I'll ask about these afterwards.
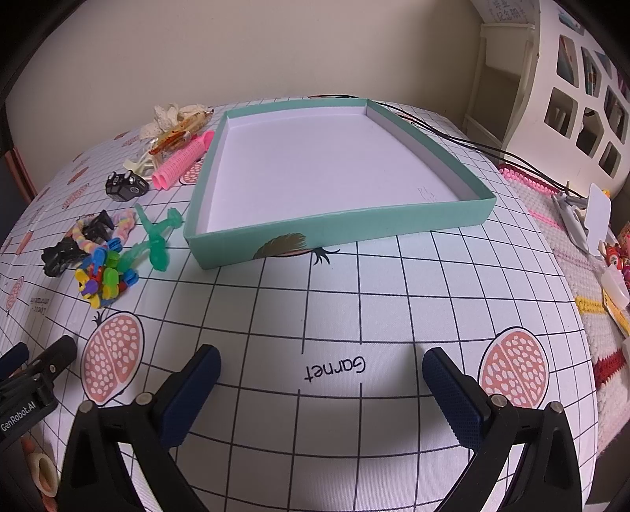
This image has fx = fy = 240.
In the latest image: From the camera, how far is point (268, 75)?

43.5 cm

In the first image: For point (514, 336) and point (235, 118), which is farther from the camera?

Point (235, 118)

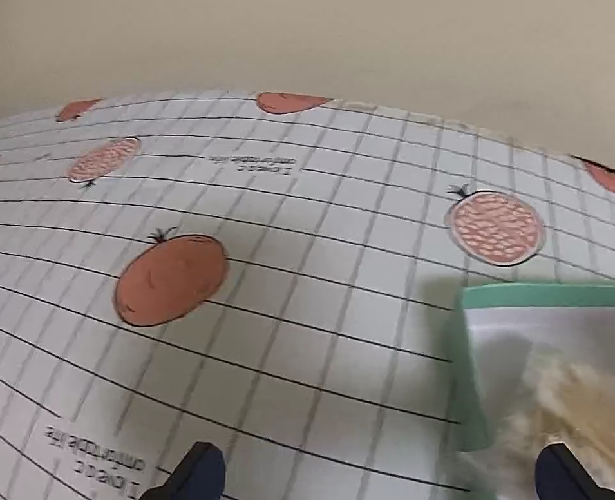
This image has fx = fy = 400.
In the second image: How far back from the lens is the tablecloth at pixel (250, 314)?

20.0 cm

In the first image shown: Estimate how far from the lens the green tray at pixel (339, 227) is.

15.0 cm

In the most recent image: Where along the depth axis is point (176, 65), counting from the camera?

40.9 cm

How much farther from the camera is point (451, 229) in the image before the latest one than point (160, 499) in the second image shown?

11.0 cm

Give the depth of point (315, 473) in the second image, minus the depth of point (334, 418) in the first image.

4.2 cm

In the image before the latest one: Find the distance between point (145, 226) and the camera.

16.5 cm

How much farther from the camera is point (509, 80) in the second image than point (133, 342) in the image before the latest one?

19.5 cm

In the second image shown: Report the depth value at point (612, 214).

24.1 cm

